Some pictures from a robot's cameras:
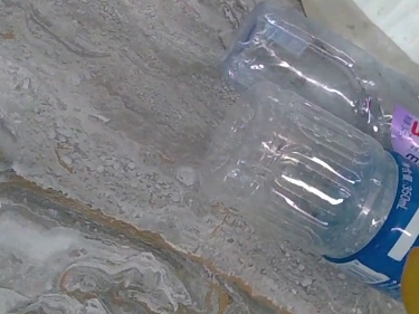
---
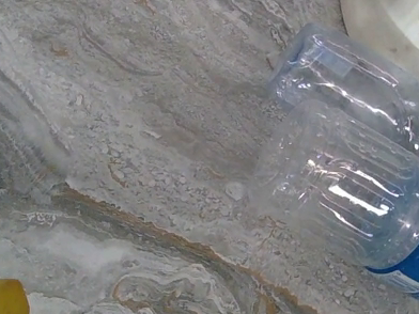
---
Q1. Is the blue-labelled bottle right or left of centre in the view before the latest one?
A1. right

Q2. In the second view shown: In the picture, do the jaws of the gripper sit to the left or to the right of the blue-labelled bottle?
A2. left

